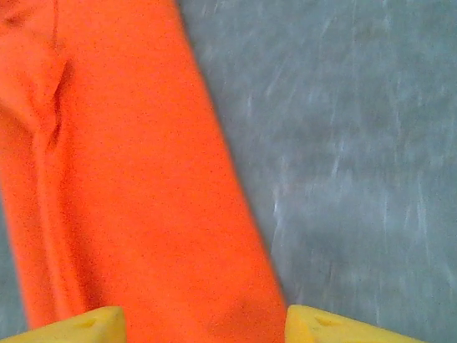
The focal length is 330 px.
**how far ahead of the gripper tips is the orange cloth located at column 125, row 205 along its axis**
11.0cm

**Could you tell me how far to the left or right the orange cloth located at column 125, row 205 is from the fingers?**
left by 4.8cm

